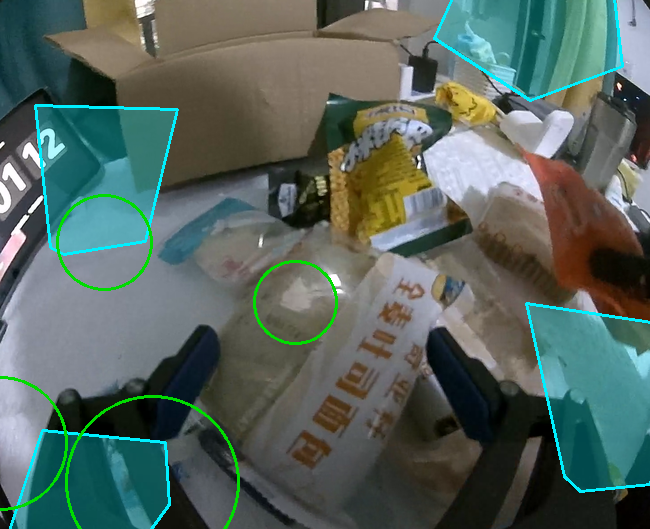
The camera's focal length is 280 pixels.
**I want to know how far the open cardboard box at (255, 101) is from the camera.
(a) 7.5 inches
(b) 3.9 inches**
(a) 7.5 inches

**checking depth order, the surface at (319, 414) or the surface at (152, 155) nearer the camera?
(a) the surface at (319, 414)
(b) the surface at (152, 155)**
(a) the surface at (319, 414)

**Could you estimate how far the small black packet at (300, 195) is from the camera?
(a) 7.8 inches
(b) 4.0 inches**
(a) 7.8 inches

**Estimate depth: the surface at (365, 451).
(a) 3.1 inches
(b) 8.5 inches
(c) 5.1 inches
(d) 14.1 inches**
(a) 3.1 inches

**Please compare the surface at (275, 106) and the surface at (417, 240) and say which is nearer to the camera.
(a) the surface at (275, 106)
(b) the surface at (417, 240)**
(b) the surface at (417, 240)

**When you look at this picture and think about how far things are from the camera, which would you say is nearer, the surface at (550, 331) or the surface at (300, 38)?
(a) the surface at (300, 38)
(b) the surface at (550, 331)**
(b) the surface at (550, 331)

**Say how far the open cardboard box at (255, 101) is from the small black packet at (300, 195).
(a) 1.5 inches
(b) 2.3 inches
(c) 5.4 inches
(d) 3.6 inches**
(d) 3.6 inches

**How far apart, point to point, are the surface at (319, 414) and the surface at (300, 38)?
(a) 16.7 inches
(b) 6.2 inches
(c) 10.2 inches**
(c) 10.2 inches

